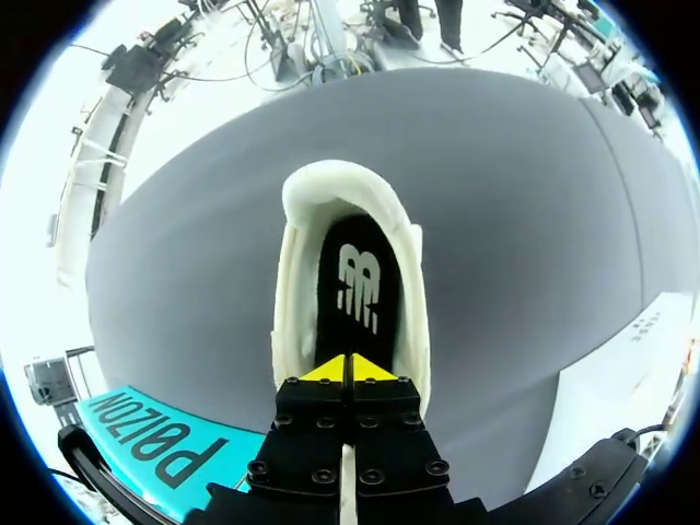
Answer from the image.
**Question:** What distance separates pixel (195,234) from the camera (cm)?
**Answer:** 22.6

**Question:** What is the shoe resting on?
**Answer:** The shoe is resting on a grey surface.

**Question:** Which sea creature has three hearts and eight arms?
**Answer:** An octopus

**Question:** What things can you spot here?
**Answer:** A shoe, a gripper, a teal POIZON item, a white flat item, cables, a person's legs

**Question:** I want to know how far the black insole seen at (357,287) is from pixel (195,234). (in cm)
**Answer:** 20.8

**Question:** Is the black insole seen at (357,287) in front of pixel (325,392), as seen from the camera?
**Answer:** No.

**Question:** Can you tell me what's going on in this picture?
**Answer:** A fisheye view from above a gripper shows its yellow-tipped jaws at a white shoe on a grey surface, with a cluttered room in the background.

